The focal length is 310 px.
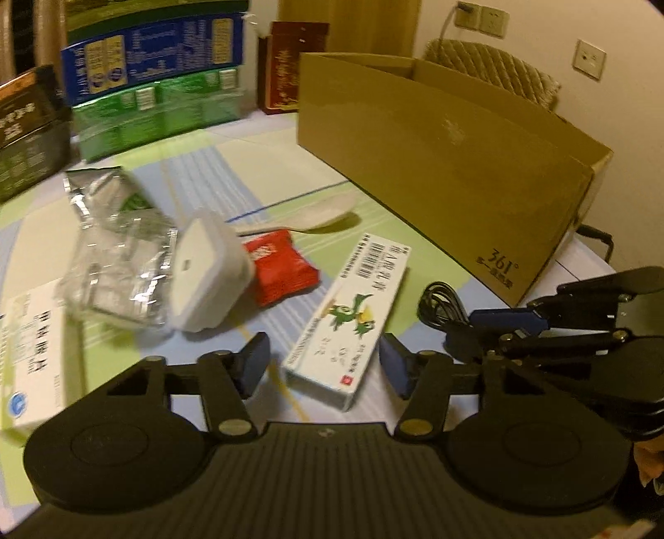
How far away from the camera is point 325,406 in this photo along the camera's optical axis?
0.15 metres

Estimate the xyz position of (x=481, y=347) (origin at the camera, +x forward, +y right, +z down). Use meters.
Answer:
(0.153, 0.086, 0.046)

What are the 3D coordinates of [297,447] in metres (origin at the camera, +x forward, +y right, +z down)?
(0.055, -0.006, 0.037)

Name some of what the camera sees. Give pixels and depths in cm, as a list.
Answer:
- white carton (348, 319): 16.6 cm

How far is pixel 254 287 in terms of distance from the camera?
0.21 m

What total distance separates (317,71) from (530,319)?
309 mm

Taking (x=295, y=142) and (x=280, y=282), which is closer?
(x=280, y=282)

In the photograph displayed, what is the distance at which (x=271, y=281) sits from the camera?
19.6cm

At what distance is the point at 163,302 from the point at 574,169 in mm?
260

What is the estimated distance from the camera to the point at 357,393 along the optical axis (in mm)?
161

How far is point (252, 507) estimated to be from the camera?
0.127 feet

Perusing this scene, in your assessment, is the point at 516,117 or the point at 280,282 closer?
the point at 280,282

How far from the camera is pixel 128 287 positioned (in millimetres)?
153

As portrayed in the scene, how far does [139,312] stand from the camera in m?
0.15

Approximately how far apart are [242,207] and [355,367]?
0.635 ft

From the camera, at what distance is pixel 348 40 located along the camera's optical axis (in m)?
0.66

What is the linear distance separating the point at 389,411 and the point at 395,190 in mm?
194

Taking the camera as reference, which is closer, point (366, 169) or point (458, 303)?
point (458, 303)
